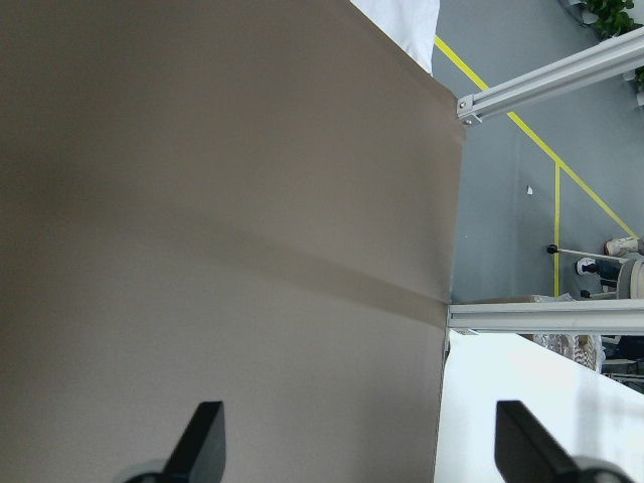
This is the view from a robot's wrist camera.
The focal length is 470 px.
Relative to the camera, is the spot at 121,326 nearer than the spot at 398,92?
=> Yes.
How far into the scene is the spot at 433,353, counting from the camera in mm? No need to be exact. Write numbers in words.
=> Five hundred seventy-eight millimetres.
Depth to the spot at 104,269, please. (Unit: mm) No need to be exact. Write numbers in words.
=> Three hundred thirty-nine millimetres.
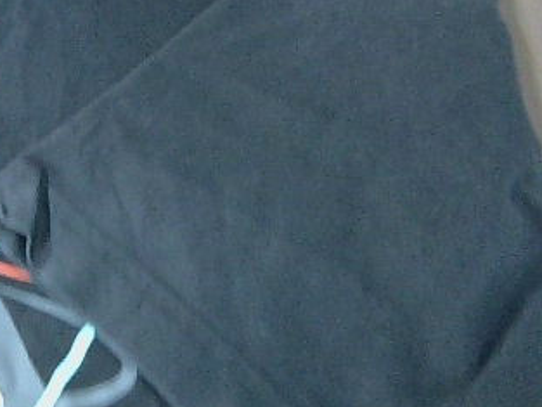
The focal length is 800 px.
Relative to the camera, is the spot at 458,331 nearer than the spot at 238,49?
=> Yes.
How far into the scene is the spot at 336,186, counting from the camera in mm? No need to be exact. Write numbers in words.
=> Two hundred sixty-two millimetres.
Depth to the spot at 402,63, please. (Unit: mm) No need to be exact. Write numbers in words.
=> Two hundred seventy-five millimetres.
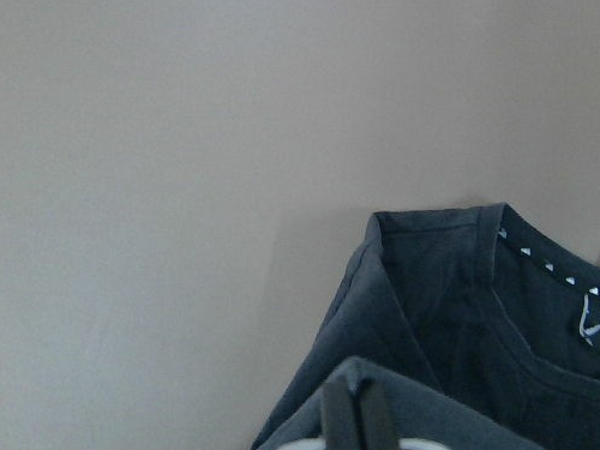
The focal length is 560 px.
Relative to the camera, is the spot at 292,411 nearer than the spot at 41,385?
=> Yes.
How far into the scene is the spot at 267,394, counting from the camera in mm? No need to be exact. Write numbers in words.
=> Three hundred seven millimetres.
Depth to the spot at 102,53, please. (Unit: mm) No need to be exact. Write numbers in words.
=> Three hundred thirty-five millimetres.
